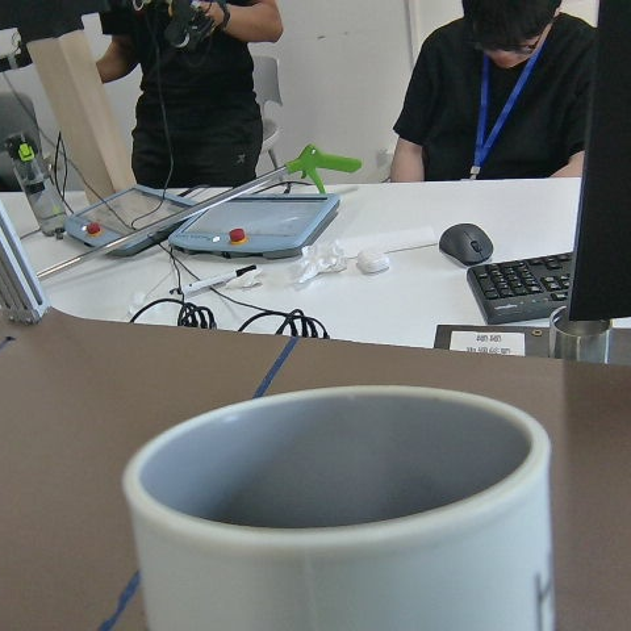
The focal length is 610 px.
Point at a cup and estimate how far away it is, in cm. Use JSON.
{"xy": [360, 506], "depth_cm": 16.1}
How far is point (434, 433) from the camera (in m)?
0.15
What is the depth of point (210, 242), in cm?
114.1
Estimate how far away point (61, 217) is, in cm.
140.0
